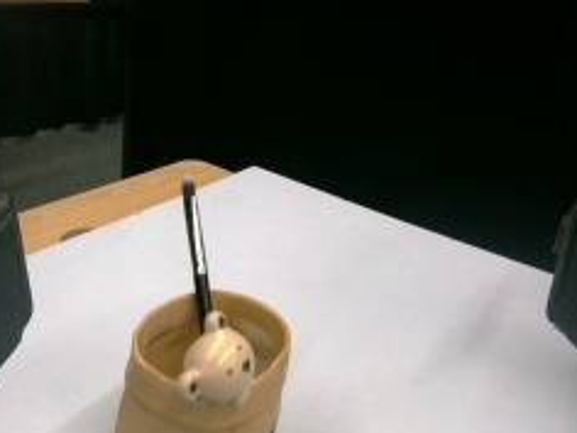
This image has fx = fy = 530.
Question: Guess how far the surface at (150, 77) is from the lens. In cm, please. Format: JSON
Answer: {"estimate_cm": 144.4}

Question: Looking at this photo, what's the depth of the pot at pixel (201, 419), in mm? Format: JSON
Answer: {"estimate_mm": 211}

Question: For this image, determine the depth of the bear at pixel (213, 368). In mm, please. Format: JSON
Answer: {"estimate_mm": 194}

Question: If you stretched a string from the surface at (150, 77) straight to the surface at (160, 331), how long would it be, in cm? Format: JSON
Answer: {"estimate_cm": 130.8}

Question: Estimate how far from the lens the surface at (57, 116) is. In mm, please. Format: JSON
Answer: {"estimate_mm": 2379}

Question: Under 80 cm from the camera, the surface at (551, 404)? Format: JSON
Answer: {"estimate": true}

